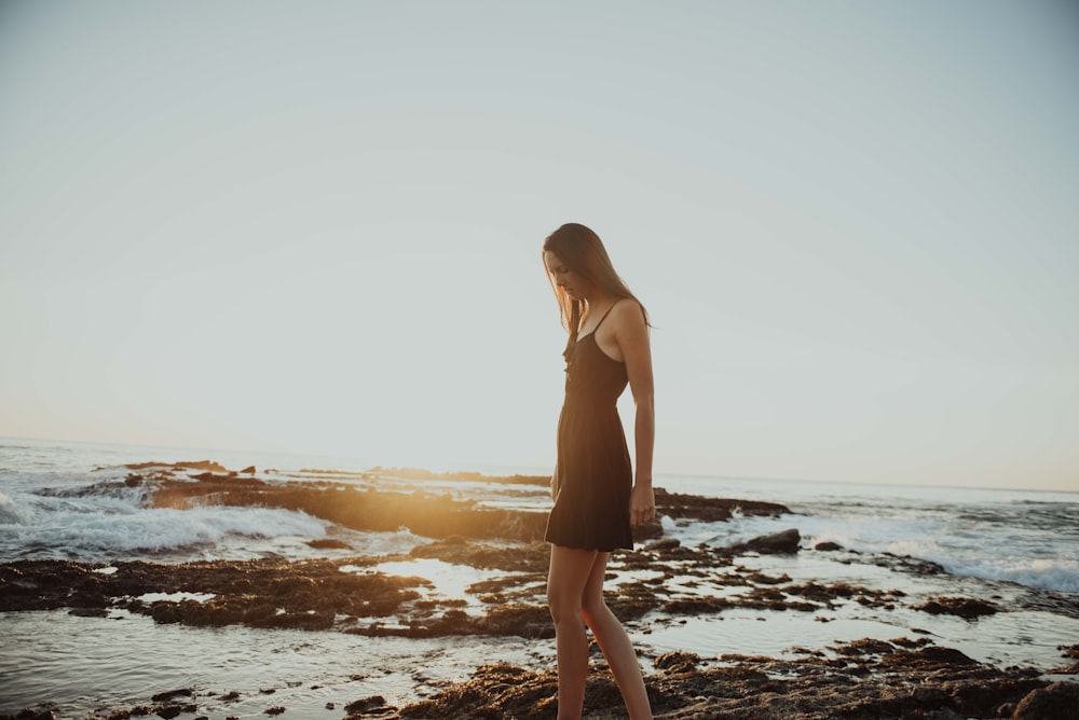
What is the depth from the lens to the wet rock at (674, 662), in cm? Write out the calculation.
Edges: (653, 664), (701, 659)
Real size across the line of sight ≈ 41.0 cm
Size in pixels = √((701 - 653)² + (664 - 659)²) = 48 px
Focal length ≈ 590 px
Depth = focal length · real size / size in pixels = 590 · 41.0 / 48 = 504.0 cm
